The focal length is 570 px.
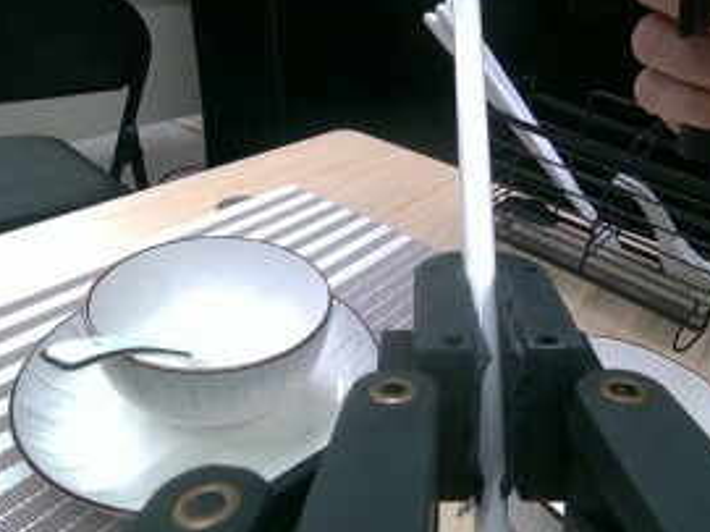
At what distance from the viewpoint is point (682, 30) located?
0.150 m

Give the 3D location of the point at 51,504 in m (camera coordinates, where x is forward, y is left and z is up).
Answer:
(0.275, 0.136, -0.108)

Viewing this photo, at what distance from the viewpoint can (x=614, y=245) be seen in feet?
1.552

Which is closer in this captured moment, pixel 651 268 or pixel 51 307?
pixel 51 307

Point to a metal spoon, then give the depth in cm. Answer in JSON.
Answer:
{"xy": [108, 352], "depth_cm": 23.4}

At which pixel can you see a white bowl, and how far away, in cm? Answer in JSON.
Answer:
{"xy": [208, 318], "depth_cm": 33.1}

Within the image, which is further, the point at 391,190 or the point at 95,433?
the point at 391,190

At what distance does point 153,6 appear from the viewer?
5.962ft

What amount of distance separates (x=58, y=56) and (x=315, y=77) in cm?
76.9

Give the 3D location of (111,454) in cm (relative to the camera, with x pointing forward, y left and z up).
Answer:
(29.2, 11.7, -9.2)

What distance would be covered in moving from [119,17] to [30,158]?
39.3 cm

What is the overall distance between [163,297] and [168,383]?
0.265ft

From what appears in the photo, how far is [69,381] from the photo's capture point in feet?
1.051

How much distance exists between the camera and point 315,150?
2.204 feet

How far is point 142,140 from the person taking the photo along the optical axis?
85.08 inches

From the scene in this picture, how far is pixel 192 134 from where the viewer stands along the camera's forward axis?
225.1cm

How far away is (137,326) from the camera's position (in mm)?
302

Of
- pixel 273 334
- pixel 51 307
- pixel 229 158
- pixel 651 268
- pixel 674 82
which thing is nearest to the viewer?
pixel 674 82

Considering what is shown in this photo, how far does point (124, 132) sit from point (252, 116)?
0.598m
